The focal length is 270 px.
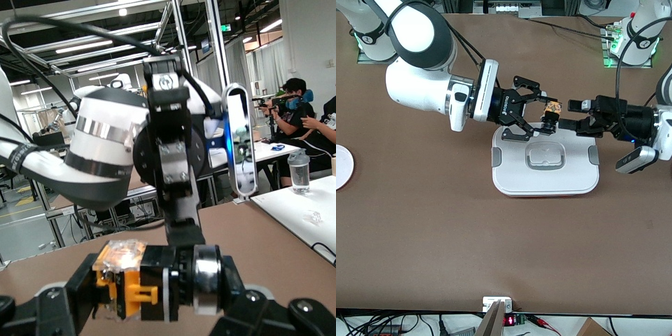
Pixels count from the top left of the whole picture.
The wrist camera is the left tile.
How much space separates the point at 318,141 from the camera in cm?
232.6

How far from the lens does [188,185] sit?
28.8 centimetres

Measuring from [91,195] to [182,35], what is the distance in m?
1.671

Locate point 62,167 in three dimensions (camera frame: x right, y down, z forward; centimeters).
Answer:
(-14.3, 0.0, 37.4)

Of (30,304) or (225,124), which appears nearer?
(30,304)

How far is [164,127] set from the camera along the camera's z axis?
27.0 cm

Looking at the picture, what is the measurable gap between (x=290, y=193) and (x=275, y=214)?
22.3 cm

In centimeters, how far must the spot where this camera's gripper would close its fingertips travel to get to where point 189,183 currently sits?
13.5

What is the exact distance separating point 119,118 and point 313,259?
0.745 meters

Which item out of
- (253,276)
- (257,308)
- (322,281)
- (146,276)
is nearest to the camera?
(257,308)

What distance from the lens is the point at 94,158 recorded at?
35.8cm

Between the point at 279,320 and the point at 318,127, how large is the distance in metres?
2.442

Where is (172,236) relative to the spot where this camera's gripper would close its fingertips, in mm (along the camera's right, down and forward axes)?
(8, 11, 117)

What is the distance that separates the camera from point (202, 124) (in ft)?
1.048

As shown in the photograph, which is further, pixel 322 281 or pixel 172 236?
pixel 322 281

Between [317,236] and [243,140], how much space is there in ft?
2.471

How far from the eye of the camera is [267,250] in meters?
0.885

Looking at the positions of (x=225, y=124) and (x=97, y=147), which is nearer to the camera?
(x=225, y=124)

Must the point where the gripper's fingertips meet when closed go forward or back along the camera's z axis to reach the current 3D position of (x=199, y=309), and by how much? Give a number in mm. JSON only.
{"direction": "back", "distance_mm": 35}

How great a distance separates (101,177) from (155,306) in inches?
10.19

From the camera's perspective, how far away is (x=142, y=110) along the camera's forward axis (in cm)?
35.8

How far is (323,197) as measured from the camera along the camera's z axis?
1.144 meters

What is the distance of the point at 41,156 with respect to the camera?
38.5 cm

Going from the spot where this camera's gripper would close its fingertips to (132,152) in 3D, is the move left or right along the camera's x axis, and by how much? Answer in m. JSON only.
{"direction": "left", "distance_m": 0.040}

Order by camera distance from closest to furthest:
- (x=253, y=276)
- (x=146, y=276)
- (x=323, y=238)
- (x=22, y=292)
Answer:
(x=146, y=276), (x=253, y=276), (x=323, y=238), (x=22, y=292)

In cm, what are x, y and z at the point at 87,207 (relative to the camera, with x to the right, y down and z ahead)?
(-11.6, 5.8, 40.0)

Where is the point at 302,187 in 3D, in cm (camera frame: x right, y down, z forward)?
(62.2, 8.9, 122.0)
